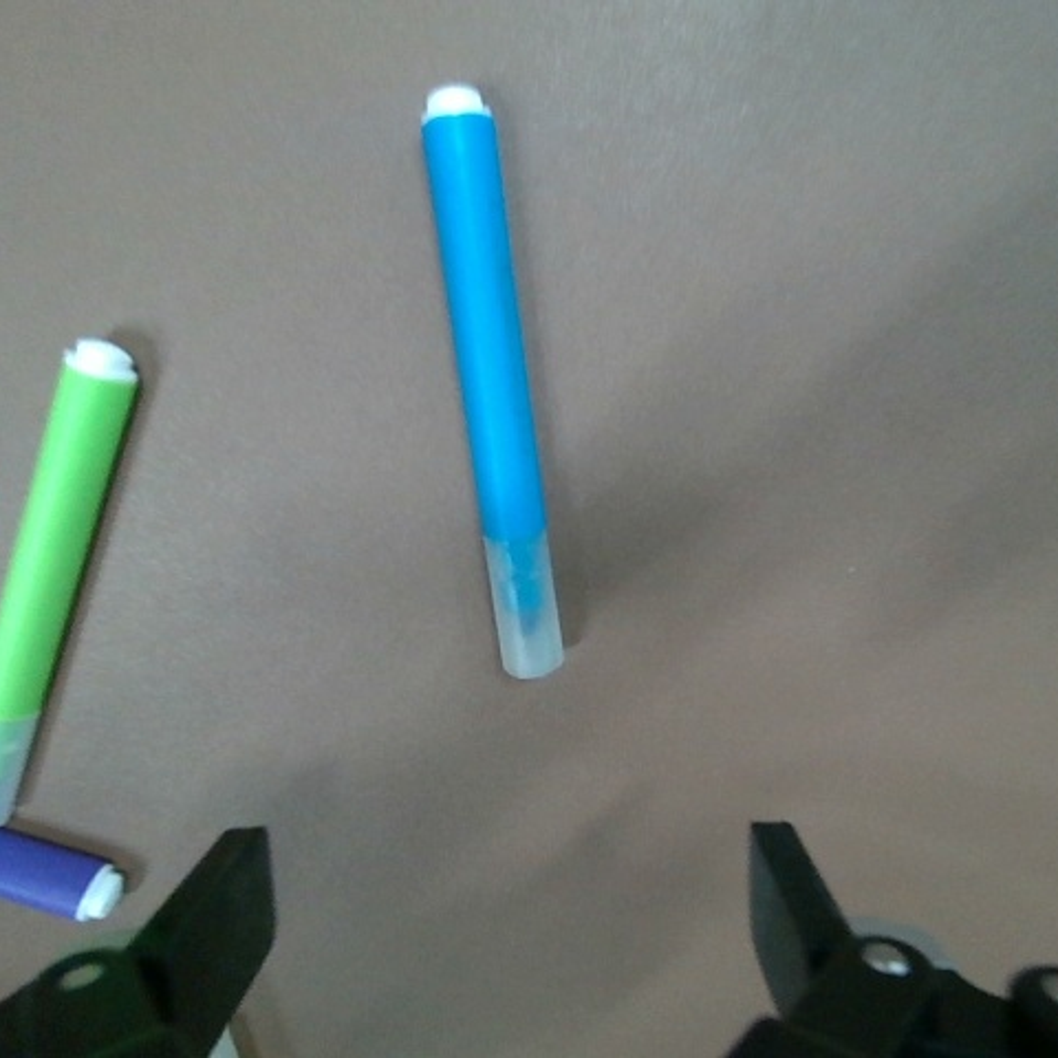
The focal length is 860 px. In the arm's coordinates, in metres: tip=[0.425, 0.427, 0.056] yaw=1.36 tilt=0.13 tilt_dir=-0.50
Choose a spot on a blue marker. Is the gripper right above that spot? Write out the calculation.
Blue marker: pixel (461, 142)
Where the gripper would land: (532, 705)
Offset right in the picture ≈ -0.011 m
Offset up in the picture ≈ 0.135 m
Picture right, in the arm's axes = (cos(yaw), sin(yaw)) = (cos(1.36), sin(1.36)) = (0.209, 0.978)
Picture up, in the arm's axes = (-sin(yaw), cos(yaw)) = (-0.978, 0.209)
Move = offset right · picture right + offset up · picture up = -0.011 · (0.209, 0.978) + 0.135 · (-0.978, 0.209) = (-0.134, 0.017) m
Target = tip + move = (0.425, 0.427) + (-0.134, 0.017) = (0.291, 0.444) m
Distance to move = √((-0.134)² + 0.017²) = 0.135 m
Lined up (within 0.02 m)? 0.135 ≥ 0.02, so no
